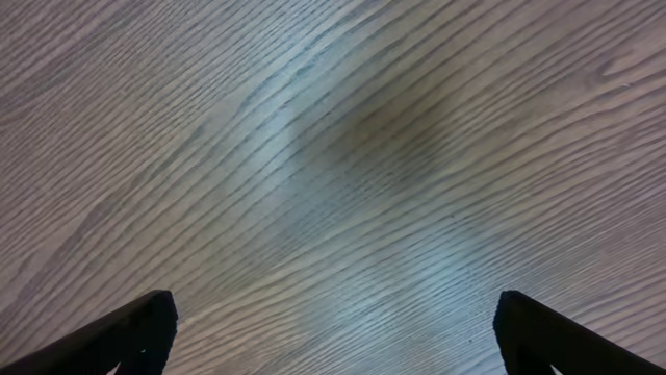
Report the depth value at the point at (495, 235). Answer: The depth is 25.5cm.
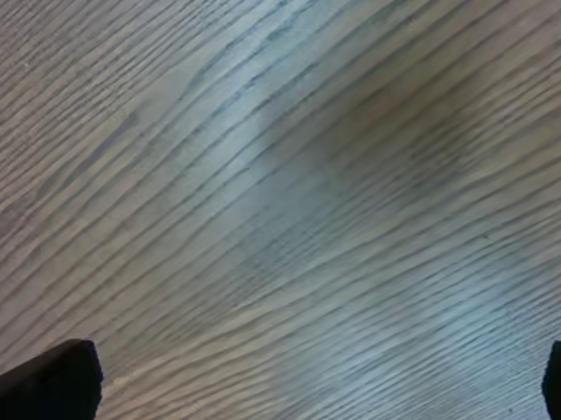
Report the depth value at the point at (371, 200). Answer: The depth is 24.6cm.
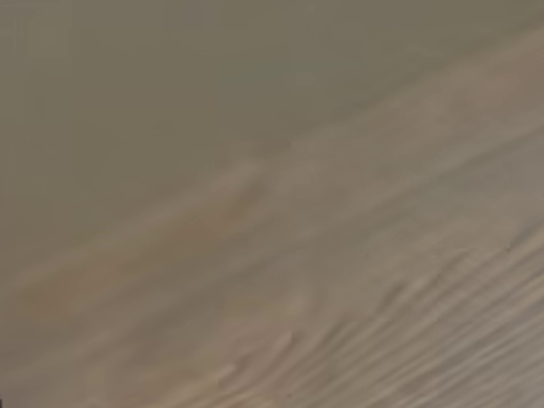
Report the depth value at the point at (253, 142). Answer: The depth is 63.6cm.
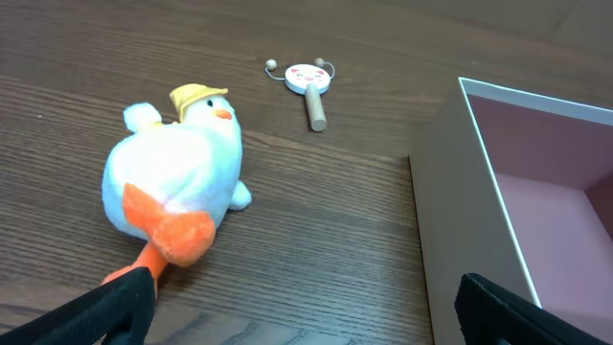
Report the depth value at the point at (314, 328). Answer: The depth is 19.7cm.
